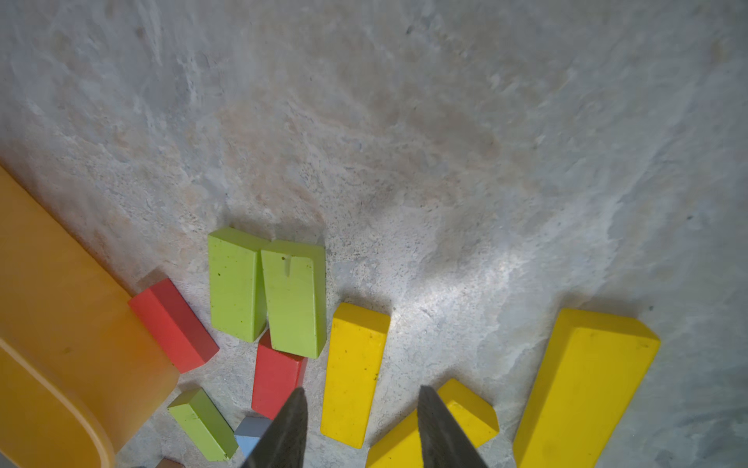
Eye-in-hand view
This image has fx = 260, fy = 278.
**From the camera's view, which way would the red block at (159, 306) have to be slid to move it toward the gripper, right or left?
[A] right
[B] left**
A

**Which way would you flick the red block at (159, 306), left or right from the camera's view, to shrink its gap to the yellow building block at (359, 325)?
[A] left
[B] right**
B

